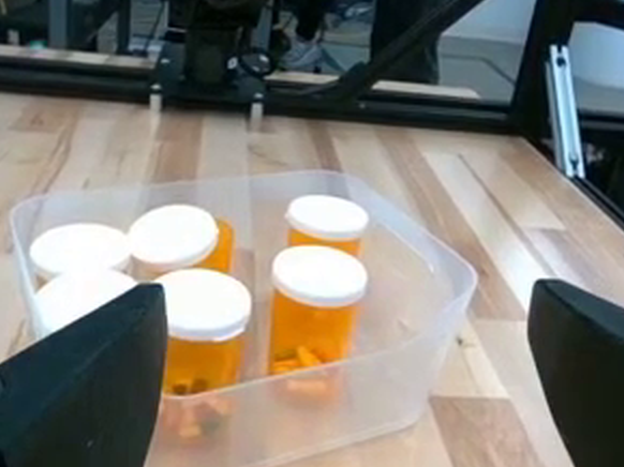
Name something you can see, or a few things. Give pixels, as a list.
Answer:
- clear basket (438, 337)

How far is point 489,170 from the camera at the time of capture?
0.70 m

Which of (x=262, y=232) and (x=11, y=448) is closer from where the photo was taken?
(x=11, y=448)

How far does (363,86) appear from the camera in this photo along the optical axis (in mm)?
779

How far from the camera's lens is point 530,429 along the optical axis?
14.81 inches

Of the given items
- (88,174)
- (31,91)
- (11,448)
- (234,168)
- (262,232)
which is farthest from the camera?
(31,91)

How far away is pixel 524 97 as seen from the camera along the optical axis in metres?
0.79

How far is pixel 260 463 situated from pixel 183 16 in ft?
1.75

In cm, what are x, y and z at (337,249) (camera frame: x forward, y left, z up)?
(38.6, -1.4, -0.8)

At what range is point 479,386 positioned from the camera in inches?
15.74

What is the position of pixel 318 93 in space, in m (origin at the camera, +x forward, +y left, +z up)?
(0.780, -0.007, 0.159)

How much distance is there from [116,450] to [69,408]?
1.6 cm

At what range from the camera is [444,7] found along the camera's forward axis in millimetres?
735

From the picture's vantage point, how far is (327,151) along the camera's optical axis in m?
0.70

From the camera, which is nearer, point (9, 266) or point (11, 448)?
point (11, 448)

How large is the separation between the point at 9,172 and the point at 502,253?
40.2 centimetres

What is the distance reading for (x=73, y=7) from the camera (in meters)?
2.22

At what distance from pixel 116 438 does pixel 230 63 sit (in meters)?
0.70
